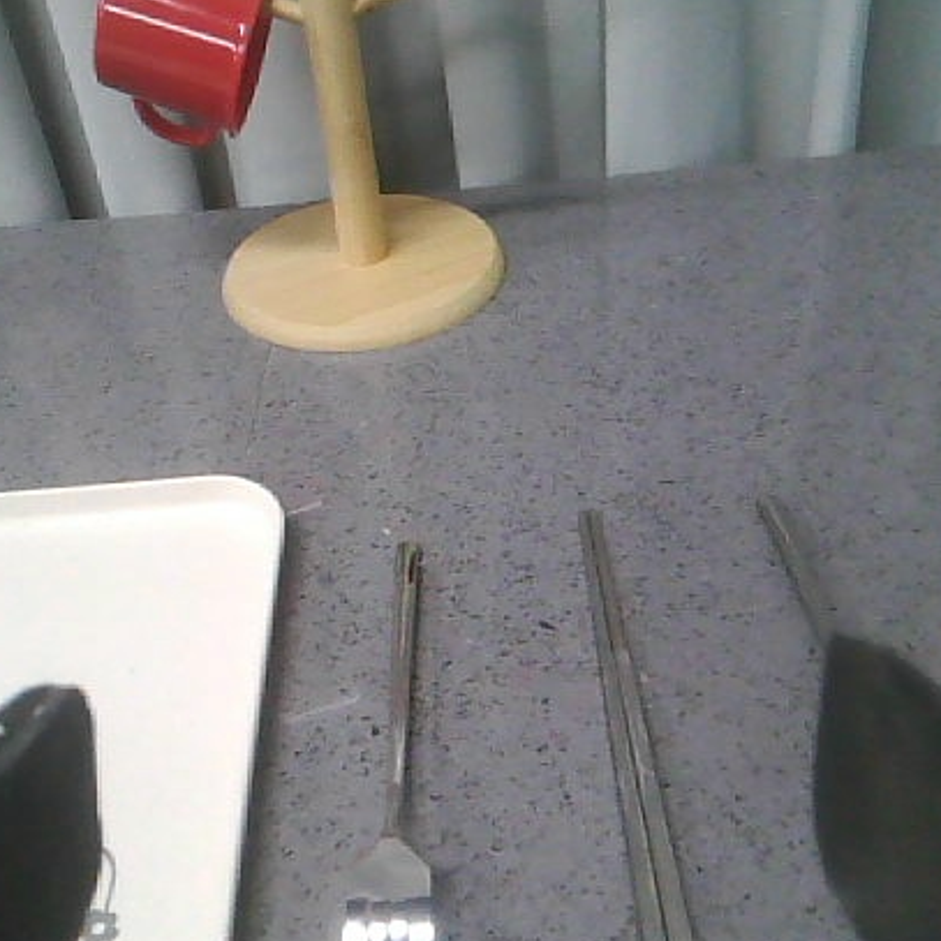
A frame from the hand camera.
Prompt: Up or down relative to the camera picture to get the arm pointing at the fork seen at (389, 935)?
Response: Needs to go down.

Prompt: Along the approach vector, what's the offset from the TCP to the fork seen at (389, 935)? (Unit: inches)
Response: The fork seen at (389, 935) is 6.0 inches ahead.

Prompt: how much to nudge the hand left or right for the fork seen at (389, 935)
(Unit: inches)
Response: Should be 0.7 inches to the left.

